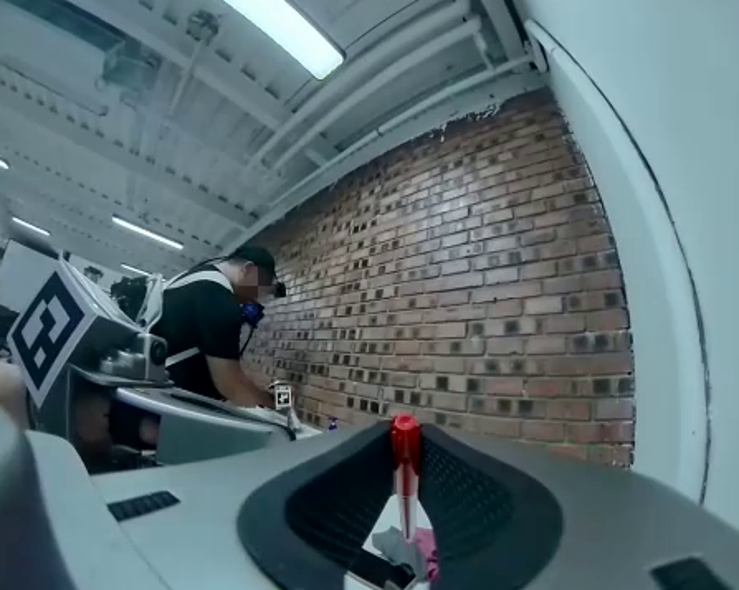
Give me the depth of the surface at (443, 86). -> 1.37 m
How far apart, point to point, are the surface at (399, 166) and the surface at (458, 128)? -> 0.41 m
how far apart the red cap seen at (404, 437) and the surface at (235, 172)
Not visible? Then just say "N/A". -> 3.23 m
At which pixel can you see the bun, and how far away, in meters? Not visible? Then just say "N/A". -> N/A
